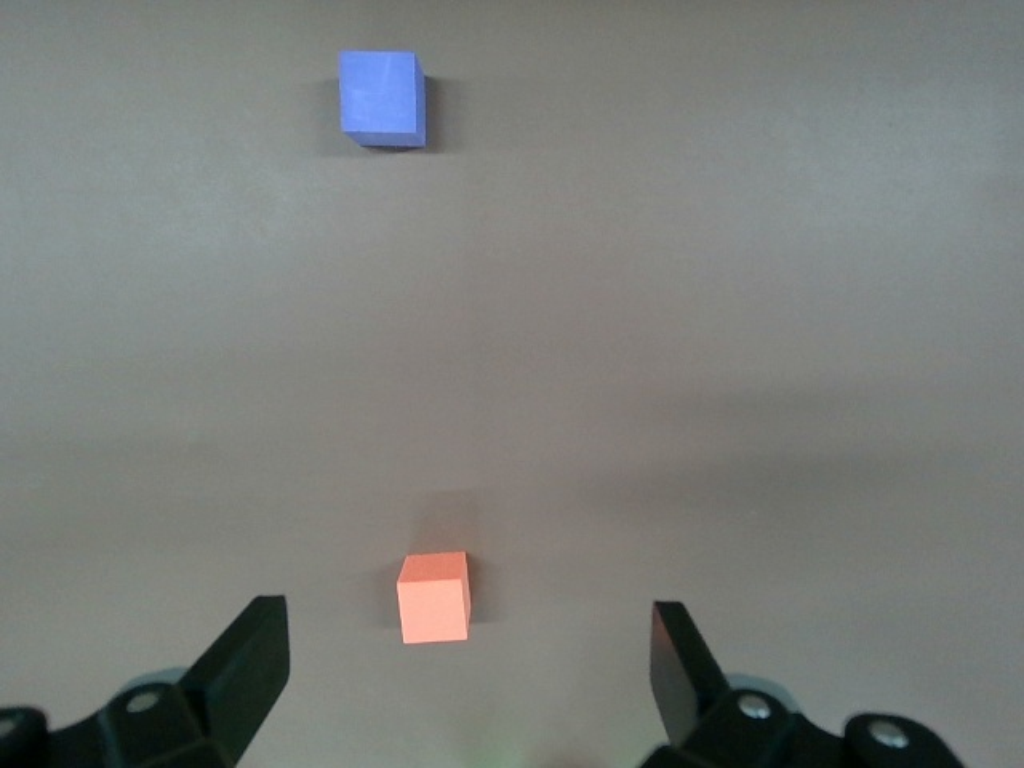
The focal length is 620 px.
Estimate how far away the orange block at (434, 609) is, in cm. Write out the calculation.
Actual span ≈ 8.5 cm
Opposite edges: (431, 552), (437, 641)
Apparent span = √((437 - 431)² + (641 - 552)²) = 89 px
Depth = focal length · actual span / apparent span = 620 · 8.5 / 89 = 59.2 cm
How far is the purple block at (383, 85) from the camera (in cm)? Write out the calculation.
Actual span ≈ 7.1 cm
Opposite edges: (383, 52), (383, 146)
Apparent span = 146 - 52 = 94 px
Depth = focal length · actual span / apparent span = 620 · 7.1 / 94 = 46.8 cm
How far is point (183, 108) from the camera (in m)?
0.538
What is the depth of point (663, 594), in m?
0.643
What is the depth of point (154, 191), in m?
0.551
